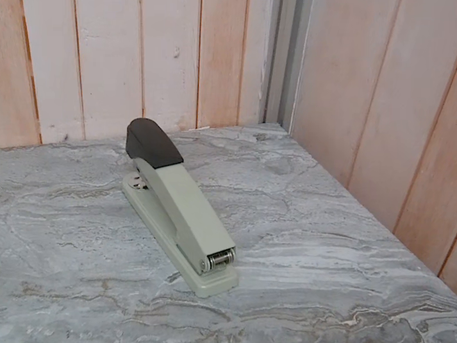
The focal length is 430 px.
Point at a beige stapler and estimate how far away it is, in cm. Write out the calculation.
Location: (165, 195)
Endpoints: (127, 132), (223, 290)
Span in pixels = √((223 − 127)² + (290 − 132)²) = 185 px
Actual span ≈ 14.6 cm
Depth = focal length × actual span ÷ span in pixels = 430 × 14.6 ÷ 185 = 33.9 cm
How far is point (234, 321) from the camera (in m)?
0.27
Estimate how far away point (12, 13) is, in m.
0.42
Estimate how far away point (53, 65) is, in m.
0.45
